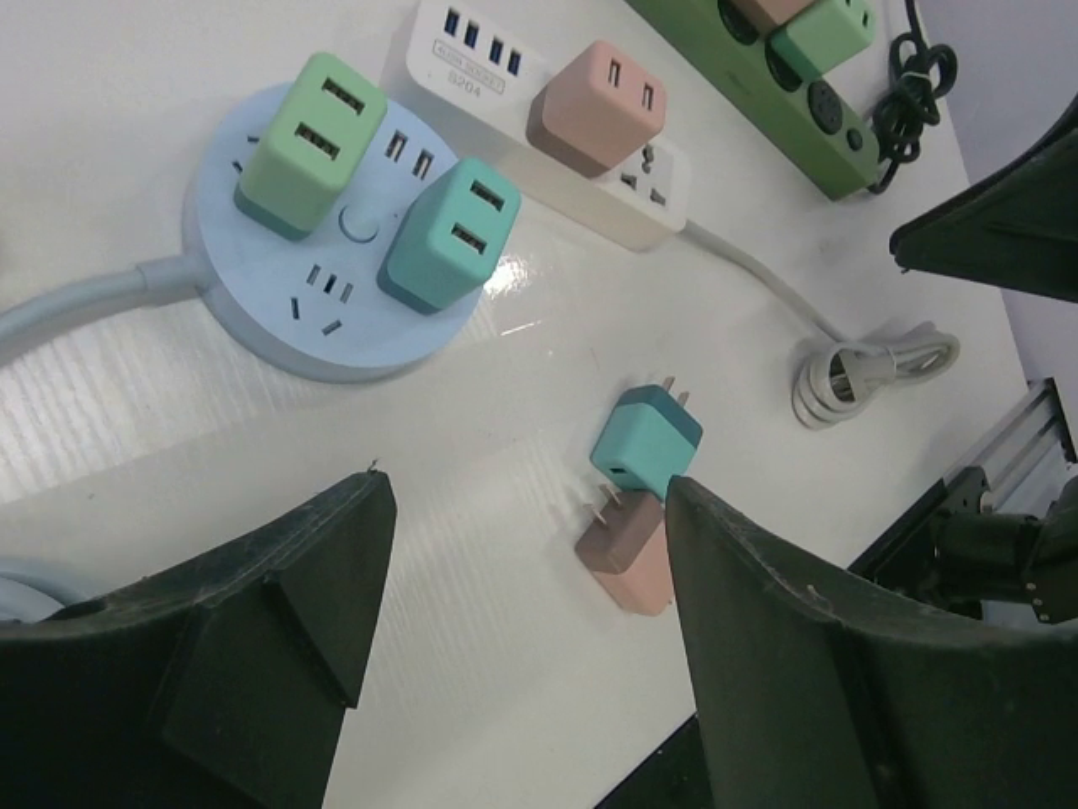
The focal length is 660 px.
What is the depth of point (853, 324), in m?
0.471
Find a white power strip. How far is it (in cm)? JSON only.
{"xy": [458, 68], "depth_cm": 26.8}
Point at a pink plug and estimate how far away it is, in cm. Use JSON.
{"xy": [600, 110], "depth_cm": 25.8}
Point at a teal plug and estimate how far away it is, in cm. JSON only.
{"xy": [450, 240], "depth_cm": 20.6}
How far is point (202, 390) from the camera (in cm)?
22.8
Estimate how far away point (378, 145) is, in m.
0.245
